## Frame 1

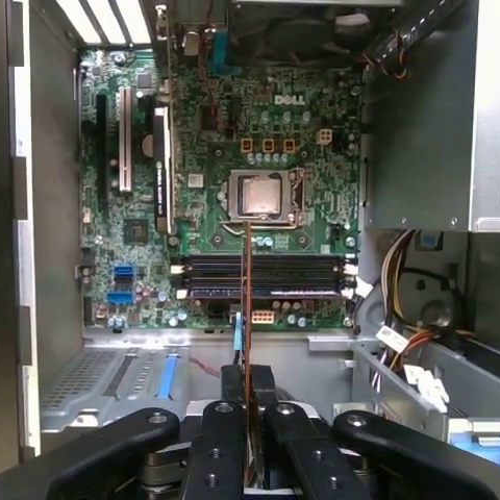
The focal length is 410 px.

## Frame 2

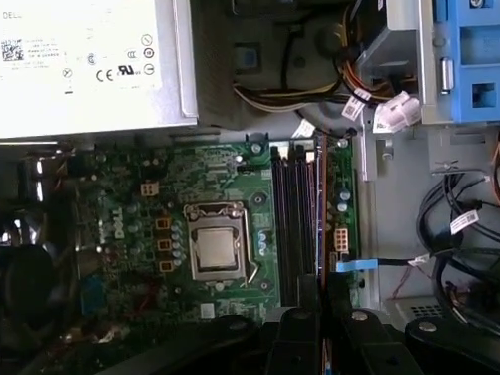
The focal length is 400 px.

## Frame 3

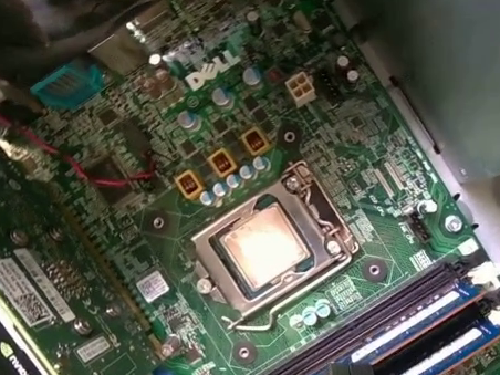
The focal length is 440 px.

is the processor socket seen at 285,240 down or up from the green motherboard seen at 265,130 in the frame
Down
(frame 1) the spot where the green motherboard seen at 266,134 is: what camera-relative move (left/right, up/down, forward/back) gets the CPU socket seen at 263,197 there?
2 mm to the right, 55 mm up, 1 mm forward
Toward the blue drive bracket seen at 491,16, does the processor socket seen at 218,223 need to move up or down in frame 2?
Up
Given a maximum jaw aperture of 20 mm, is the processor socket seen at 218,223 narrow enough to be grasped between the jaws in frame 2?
No
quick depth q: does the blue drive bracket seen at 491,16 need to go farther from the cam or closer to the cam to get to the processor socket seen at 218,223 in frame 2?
Farther
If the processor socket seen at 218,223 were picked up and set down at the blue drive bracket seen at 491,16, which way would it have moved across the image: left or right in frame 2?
Right
